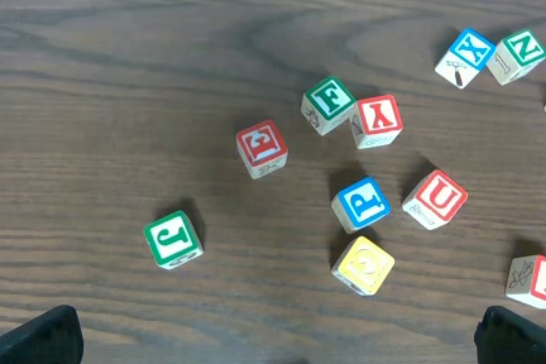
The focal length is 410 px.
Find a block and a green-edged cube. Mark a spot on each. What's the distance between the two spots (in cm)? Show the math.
Block: at (541, 285), depth ≈ 28.4 cm
Green-edged cube: at (169, 234), depth ≈ 28.4 cm
Gap in the image plane ≈ 26.1 cm
Depth gap = 28.4 − 28.4 = 0.0 cm
Straight-line distance = √(gap in the image plane² + depth gap²) = √(26.1² + 0.0²) = 26.1 cm
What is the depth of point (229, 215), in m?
0.320
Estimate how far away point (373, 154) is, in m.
0.338
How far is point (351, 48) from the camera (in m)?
0.365
